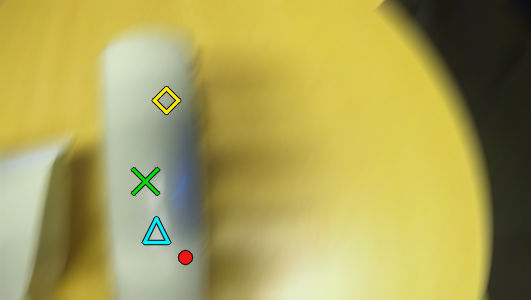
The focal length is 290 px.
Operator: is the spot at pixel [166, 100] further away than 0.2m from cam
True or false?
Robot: false
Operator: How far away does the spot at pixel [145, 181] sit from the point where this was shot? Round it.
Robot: around 0.09m
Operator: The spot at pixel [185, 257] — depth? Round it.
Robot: around 0.09m
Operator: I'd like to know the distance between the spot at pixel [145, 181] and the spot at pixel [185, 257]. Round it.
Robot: around 0.03m
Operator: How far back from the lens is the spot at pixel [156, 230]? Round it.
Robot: around 0.08m
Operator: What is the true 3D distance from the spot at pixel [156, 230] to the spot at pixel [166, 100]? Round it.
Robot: around 0.05m
